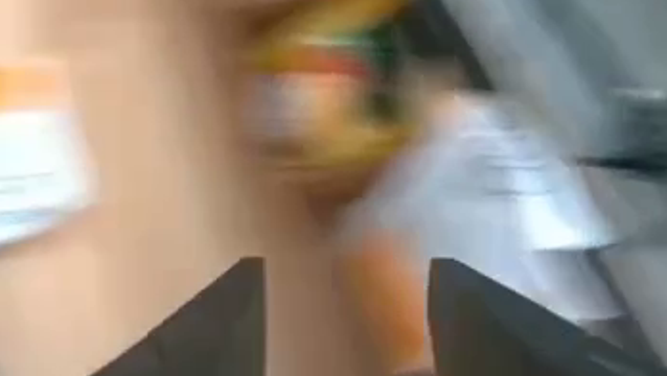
**Question:** What's the range from the camera to the spot at x=311, y=146?
**Answer:** Roughly 23.9 cm.

**Question:** Can you tell how far the spot at x=290, y=221 is from the camera?
**Answer:** Roughly 23.8 cm from the viewpoint.

**Question:** the depth at the spot at x=179, y=319?
**Answer:** Roughly 7.8 cm.

**Question:** What is the depth value of the spot at x=54, y=43?
**Answer:** I'd say 26.2 cm.

**Question:** What distance separates the spot at x=142, y=361 from the camera?
**Answer:** Approximately 6.6 cm.

**Question:** what is the distance from camera to the spot at x=409, y=93 minus the distance to the spot at x=472, y=340
**Answer:** It's 12.7 cm deeper.

